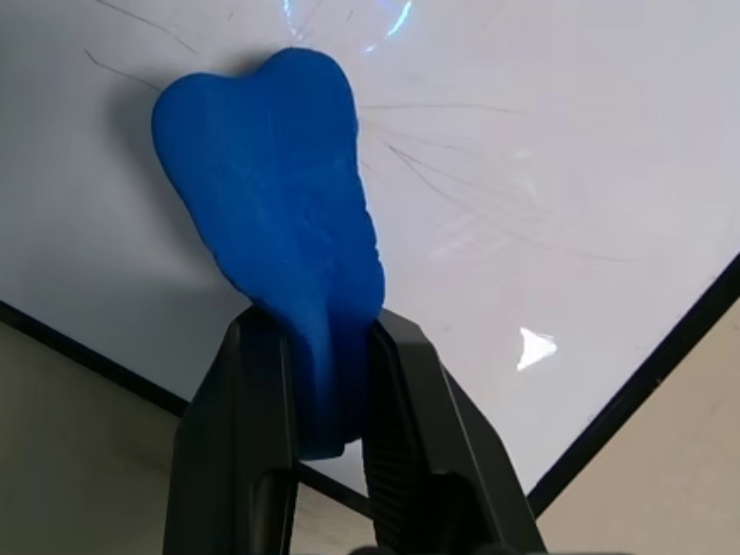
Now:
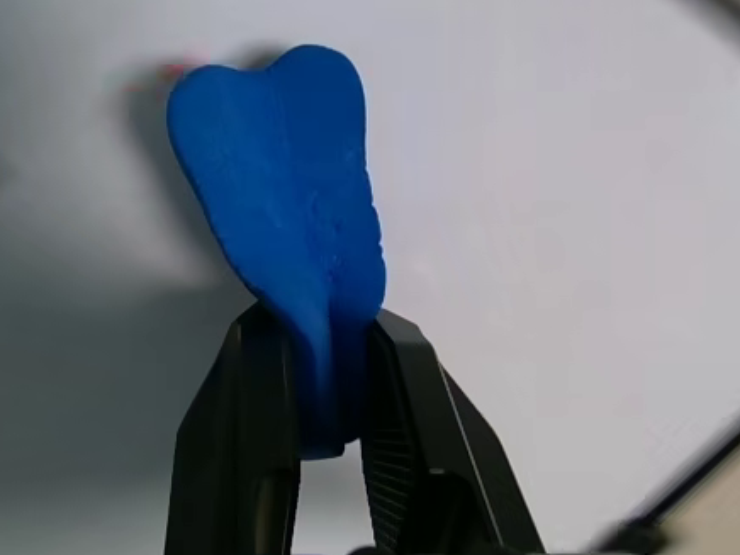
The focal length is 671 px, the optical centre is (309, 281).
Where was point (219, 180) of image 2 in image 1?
moved
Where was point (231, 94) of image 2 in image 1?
moved
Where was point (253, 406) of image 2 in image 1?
on the gripper
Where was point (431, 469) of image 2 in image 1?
on the gripper
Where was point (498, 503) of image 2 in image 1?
on the gripper
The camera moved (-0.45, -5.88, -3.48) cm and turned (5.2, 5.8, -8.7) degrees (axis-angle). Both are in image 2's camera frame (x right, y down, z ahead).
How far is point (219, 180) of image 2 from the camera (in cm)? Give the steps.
Same point in image 1: it moved, so can't triangulate
Estimated depth: about 10.7 cm
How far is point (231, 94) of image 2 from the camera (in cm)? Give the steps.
Same point in image 1: it moved, so can't triangulate
Estimated depth: about 10.9 cm
